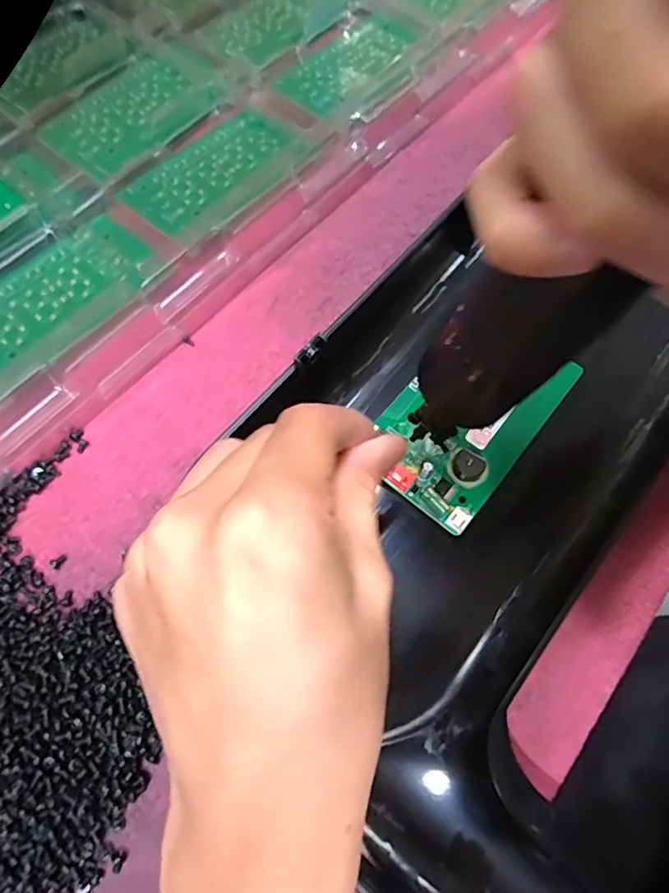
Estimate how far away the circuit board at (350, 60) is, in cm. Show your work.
Edges: (297, 103), (401, 28)
Physical size ≈ 8.0 cm
Size in the image = √((401 − 297)² + (103 − 28)²) = 128 px
Focal length ≈ 550 px
Depth = focal length × physical size ÷ size in the image = 550 × 8.0 ÷ 128 = 34.4 cm
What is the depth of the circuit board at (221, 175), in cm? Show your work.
Edges: (146, 220), (282, 127)
Physical size ≈ 8.9 cm
Size in the image = √((282 − 146)² + (220 − 127)²) = 165 px
Depth = focal length × physical size ÷ size in the image = 550 × 8.9 ÷ 165 = 29.7 cm
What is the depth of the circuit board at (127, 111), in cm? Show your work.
Edges: (66, 159), (189, 76)
Physical size ≈ 8.5 cm
Size in the image = √((189 − 66)² + (159 − 76)²) = 148 px
Depth = focal length × physical size ÷ size in the image = 550 × 8.5 ÷ 148 = 31.6 cm
